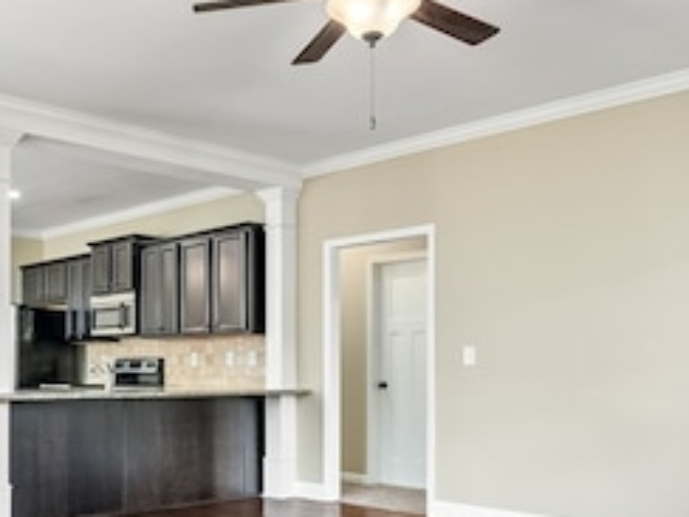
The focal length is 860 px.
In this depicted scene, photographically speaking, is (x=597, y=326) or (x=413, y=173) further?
(x=413, y=173)

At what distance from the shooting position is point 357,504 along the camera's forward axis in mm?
6513

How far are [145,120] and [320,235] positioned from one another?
1872mm

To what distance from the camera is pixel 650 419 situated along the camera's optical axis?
5099 millimetres

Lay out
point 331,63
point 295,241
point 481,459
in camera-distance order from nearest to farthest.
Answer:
point 331,63
point 481,459
point 295,241

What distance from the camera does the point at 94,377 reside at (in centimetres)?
899

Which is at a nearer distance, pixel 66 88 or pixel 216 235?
pixel 66 88

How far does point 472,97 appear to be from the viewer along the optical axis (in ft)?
17.9

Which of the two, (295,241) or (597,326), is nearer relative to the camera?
(597,326)

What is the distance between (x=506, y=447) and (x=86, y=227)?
5423mm

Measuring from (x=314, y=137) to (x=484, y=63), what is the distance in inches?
63.5

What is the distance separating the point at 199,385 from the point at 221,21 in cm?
444

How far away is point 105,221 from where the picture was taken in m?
8.92

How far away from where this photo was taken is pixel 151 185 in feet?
24.5

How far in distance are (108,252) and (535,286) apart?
4.35 meters

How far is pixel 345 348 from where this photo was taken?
320 inches

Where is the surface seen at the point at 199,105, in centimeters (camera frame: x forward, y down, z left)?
(535, -91, 91)

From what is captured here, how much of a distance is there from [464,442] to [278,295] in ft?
6.55

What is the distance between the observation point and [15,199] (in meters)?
7.85

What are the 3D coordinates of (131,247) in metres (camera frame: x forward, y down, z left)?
(8.01, -0.10, 2.03)

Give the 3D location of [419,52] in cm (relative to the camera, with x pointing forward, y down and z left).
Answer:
(468, -101, -34)

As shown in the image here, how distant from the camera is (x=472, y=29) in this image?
364 cm

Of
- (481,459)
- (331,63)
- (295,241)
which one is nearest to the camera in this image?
(331,63)
